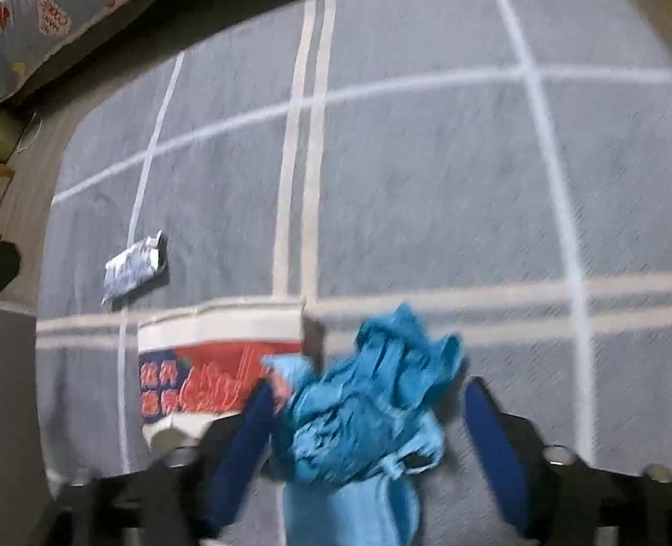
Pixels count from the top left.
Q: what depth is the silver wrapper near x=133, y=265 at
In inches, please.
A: about 8.0 inches
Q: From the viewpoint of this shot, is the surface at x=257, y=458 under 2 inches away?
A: no
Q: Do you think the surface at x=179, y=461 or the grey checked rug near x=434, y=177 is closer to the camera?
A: the surface at x=179, y=461
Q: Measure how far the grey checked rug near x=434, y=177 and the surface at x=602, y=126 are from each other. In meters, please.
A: about 0.093 meters
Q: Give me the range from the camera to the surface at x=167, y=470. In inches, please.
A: about 2.7 inches
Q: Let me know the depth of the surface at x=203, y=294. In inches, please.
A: about 7.3 inches
